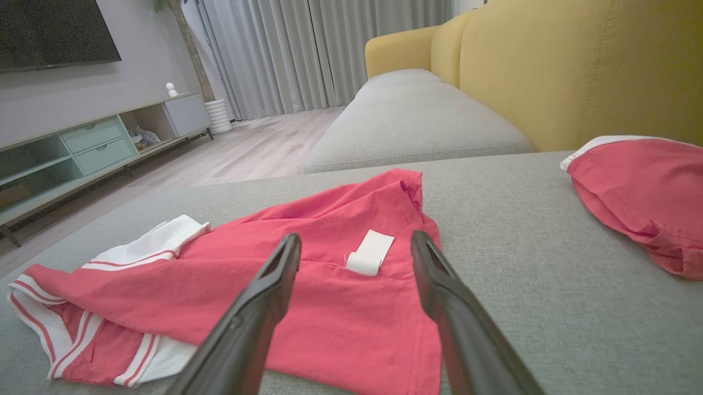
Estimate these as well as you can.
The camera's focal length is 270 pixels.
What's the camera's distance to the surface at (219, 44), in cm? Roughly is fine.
roughly 342 centimeters
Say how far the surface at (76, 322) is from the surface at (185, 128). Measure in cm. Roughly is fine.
roughly 286 centimeters
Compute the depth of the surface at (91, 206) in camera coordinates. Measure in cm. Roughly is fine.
roughly 177 centimeters
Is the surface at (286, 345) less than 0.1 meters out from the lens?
no
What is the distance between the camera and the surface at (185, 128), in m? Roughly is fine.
roughly 2.57 meters
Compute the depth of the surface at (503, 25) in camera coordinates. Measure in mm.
roughly 808 millimeters
